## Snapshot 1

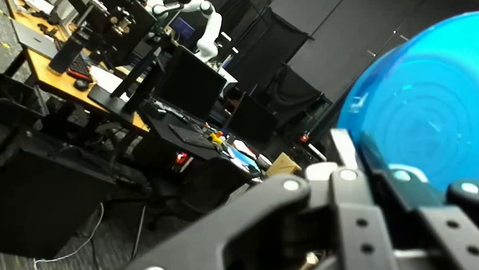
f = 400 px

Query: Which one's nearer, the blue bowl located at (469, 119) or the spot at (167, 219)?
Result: The blue bowl located at (469, 119)
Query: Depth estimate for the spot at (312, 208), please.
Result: 0.12m
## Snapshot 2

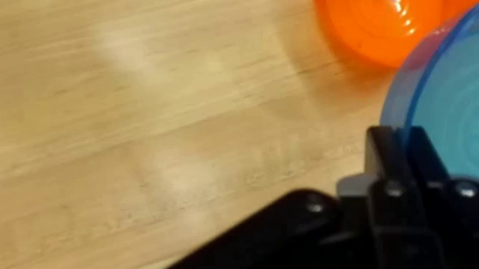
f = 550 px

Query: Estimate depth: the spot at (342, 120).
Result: 0.37m
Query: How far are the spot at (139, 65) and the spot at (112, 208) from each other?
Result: 0.09m
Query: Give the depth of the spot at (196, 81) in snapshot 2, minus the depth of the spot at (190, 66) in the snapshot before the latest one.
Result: -2.38m
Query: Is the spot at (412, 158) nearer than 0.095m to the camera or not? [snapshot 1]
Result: No
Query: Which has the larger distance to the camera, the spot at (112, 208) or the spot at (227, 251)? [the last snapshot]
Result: The spot at (112, 208)
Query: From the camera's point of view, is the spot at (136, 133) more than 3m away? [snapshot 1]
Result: No
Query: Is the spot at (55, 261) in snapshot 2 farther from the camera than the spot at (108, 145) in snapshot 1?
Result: No
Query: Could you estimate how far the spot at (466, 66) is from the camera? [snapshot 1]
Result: 0.18m
